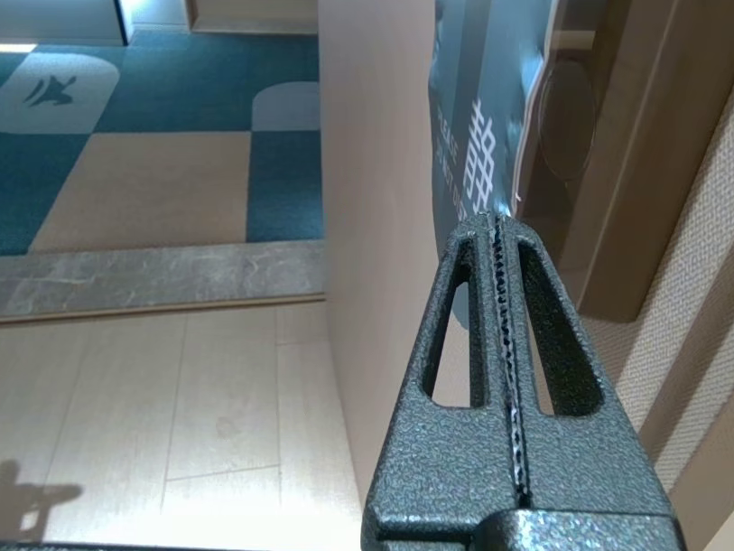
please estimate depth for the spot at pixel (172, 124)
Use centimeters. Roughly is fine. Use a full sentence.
The camera is separated from the spot at pixel (172, 124) by 218 centimeters.
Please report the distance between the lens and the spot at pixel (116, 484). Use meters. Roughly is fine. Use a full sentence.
Along the camera's viewing axis, the spot at pixel (116, 484) is 1.09 meters out.
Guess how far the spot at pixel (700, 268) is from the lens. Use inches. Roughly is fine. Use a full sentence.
Measured from the camera, the spot at pixel (700, 268) is 6 inches away.
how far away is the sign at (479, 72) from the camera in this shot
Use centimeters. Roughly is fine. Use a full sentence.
The range from the camera to the sign at (479, 72) is 14 centimeters.
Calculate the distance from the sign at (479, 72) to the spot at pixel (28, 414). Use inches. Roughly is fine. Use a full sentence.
The spot at pixel (28, 414) lies at a distance from the sign at (479, 72) of about 51 inches.
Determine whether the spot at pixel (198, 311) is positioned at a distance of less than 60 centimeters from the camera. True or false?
False.
